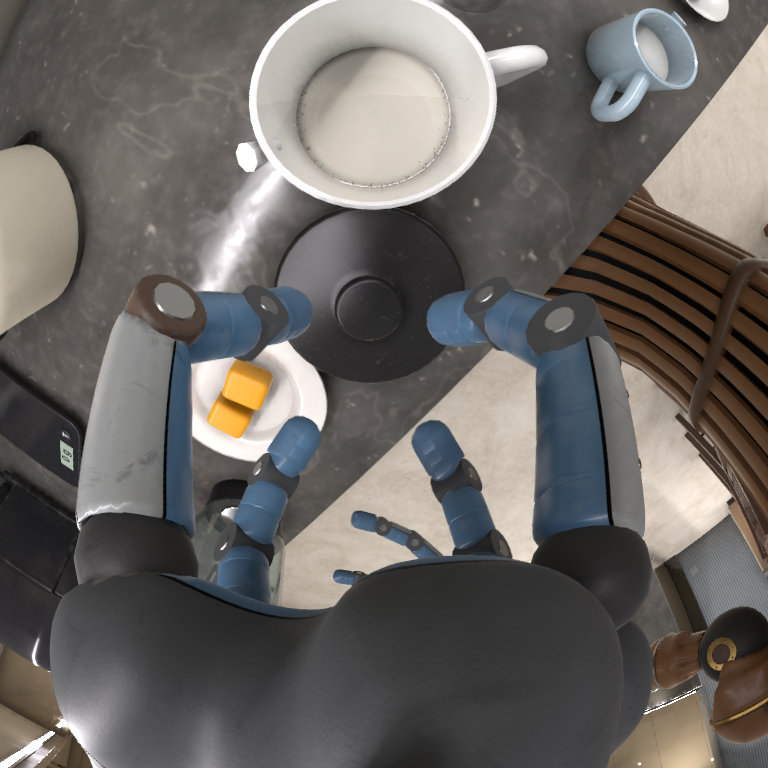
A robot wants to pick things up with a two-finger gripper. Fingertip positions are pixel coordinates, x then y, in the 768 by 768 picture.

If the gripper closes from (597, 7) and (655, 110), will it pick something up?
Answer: Yes

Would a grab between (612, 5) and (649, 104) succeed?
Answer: Yes

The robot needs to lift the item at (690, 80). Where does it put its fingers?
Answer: [[595, 13], [654, 108]]

